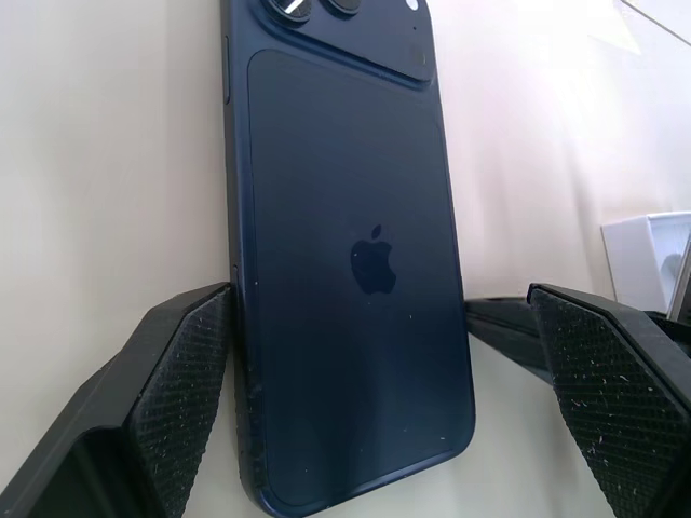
Which of these two is further from the camera: the spot at pixel 86,250, the spot at pixel 135,376?
A: the spot at pixel 86,250
B: the spot at pixel 135,376
A
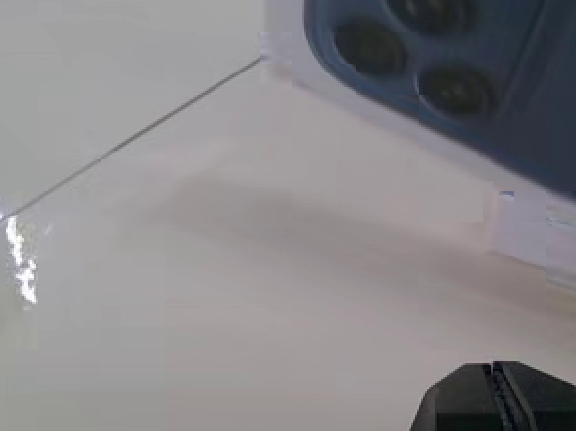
Which of these two is further from the camera: the spot at pixel 68,209, the spot at pixel 368,16?
A: the spot at pixel 368,16
B: the spot at pixel 68,209
B
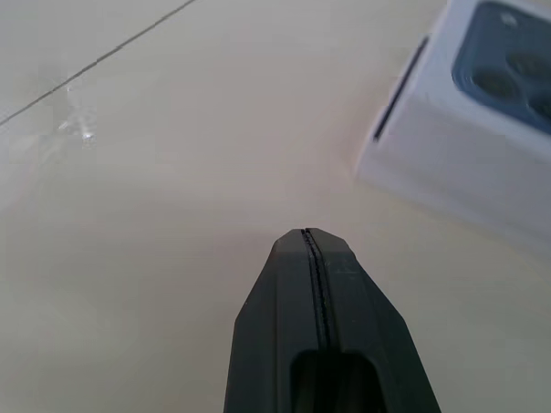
Which of these two is further from the camera: the spot at pixel 321,335, the spot at pixel 453,118?
A: the spot at pixel 321,335
B: the spot at pixel 453,118
B
